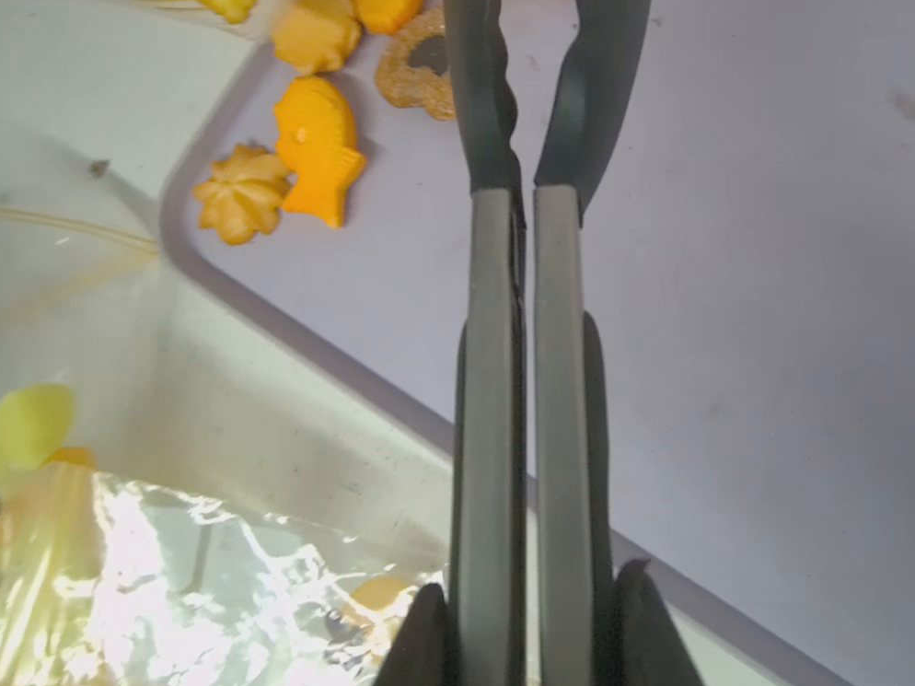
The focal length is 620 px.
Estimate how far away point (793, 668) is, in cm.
20.0
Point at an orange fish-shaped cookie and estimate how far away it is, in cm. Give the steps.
Position in the image: (314, 116)
Edges: (312, 75), (327, 225)
Size in the image = √((327 − 312)² + (225 − 75)²) = 151 px
Physical size ≈ 6.1 cm
Distance from the camera = focal length × physical size ÷ size in the image = 620 × 6.1 ÷ 151 = 25.0 cm
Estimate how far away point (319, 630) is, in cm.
20.8
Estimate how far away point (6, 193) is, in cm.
29.5
